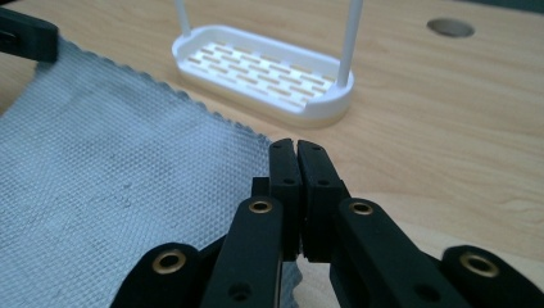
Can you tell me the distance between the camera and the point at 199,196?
0.15 metres

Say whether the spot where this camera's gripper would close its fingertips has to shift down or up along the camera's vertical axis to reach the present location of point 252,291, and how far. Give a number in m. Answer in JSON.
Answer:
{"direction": "down", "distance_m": 0.017}

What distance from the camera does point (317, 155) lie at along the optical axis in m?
0.10

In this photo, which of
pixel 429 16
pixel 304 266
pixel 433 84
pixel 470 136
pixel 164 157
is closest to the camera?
pixel 304 266

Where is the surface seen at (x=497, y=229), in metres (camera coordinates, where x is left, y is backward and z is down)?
(-0.124, -0.152, 0.041)

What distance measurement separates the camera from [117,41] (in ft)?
1.03

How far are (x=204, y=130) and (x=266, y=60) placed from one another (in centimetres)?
11.7

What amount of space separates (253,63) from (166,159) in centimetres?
12.7

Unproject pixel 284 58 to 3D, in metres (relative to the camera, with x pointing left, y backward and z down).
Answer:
(-0.011, -0.250, -0.085)

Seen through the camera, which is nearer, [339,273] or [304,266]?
[339,273]

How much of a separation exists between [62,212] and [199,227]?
0.09 m

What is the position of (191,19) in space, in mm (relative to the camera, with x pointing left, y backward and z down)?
(99, -346, -167)

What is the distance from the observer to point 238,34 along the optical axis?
0.26 m

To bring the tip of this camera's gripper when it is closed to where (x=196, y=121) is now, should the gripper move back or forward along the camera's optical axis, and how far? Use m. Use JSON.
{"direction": "forward", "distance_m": 0.056}

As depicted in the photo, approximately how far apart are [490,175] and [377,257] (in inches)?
6.68

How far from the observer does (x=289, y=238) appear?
80 mm

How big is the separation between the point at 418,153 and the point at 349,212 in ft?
0.48

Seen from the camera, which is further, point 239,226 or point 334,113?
point 334,113

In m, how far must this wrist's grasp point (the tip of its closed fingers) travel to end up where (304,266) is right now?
0.06

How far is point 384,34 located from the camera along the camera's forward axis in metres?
0.31

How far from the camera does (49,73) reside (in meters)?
0.19

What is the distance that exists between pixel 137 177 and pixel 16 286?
0.233 ft

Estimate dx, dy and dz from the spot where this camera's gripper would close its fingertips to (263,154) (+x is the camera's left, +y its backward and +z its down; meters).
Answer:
(0.013, -0.023, -0.006)

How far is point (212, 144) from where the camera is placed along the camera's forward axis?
16.0cm

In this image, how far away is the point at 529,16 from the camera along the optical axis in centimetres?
32.6

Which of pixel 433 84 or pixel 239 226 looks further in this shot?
pixel 433 84

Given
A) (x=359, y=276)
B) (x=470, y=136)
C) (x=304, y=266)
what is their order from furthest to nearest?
(x=470, y=136), (x=304, y=266), (x=359, y=276)
